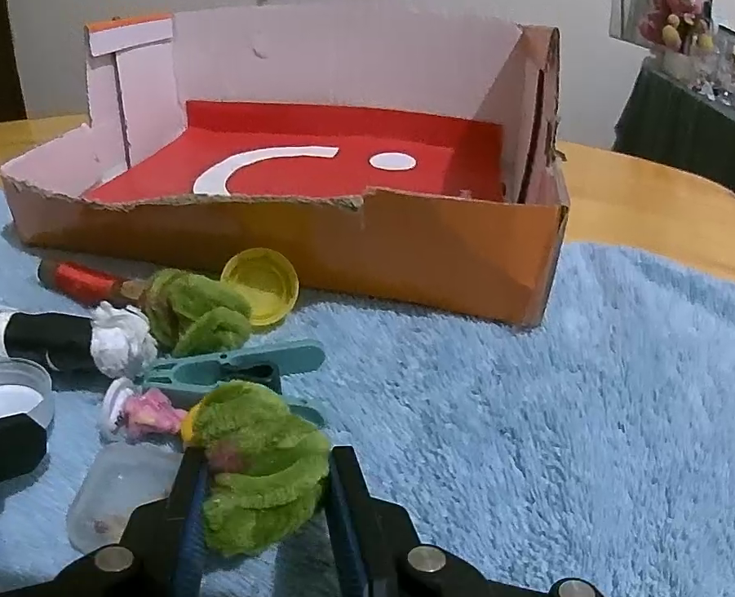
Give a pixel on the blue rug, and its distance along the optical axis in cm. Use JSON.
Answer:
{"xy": [595, 466], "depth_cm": 14.8}

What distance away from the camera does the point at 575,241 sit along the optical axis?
265 millimetres

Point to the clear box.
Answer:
(115, 495)

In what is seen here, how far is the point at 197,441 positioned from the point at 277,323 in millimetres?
85

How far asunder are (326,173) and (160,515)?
27.0 cm

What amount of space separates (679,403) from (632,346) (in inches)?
1.34

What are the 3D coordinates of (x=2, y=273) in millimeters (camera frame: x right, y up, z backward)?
(-192, 17, -216)

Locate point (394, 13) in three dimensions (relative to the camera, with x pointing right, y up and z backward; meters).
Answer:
(0.028, 0.201, -0.316)

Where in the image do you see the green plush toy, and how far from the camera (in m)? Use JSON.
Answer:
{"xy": [260, 466], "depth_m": 0.101}

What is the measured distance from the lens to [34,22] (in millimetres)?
1138

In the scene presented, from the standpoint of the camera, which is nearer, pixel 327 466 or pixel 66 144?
pixel 327 466

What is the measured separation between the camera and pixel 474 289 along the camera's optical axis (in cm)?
18.8

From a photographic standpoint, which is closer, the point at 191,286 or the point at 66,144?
the point at 191,286

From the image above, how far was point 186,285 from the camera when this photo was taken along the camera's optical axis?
16.8cm

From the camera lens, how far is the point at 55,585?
2.19 inches

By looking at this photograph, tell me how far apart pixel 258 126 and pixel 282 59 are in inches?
2.23

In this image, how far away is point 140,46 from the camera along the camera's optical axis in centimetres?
30.8

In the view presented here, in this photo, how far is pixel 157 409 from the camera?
0.459ft

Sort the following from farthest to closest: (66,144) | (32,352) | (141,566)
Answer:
(66,144) → (32,352) → (141,566)

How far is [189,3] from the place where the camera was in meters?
1.108
